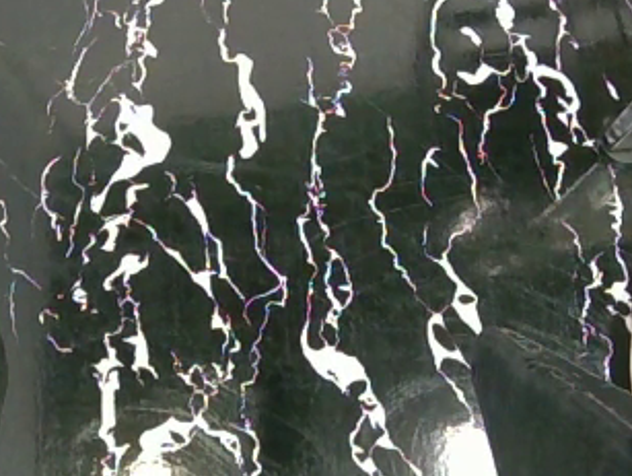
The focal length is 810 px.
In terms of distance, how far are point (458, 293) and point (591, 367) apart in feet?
0.209

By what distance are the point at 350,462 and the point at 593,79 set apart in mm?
208

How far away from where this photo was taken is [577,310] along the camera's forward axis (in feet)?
1.166

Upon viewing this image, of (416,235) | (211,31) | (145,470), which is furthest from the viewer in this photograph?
(211,31)

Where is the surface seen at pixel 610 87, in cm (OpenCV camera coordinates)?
(13.5, -6.9, 38.1)

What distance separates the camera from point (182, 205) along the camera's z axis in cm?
36.7

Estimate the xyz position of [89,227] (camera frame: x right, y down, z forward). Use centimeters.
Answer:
(-10.5, -0.5, 36.4)

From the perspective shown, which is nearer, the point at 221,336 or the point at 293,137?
the point at 221,336

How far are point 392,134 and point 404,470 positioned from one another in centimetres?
15.0

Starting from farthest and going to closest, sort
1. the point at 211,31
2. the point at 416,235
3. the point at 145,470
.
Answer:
the point at 211,31 → the point at 416,235 → the point at 145,470

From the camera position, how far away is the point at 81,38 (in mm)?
388

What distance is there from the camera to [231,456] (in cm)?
33.9

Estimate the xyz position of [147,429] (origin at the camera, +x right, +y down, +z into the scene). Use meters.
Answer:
(-0.073, 0.083, 0.341)

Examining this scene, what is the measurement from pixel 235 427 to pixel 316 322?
5.7 cm

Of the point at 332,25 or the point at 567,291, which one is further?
the point at 332,25

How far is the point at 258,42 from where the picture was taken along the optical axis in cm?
38.8

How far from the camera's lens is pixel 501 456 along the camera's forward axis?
5.59 inches

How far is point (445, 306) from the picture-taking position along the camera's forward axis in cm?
35.6

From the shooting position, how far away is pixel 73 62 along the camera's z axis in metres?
0.385

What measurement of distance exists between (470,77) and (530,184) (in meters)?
0.058

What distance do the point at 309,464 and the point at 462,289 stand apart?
0.100 metres

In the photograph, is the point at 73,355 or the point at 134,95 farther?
the point at 134,95

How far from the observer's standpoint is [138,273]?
14.12 inches
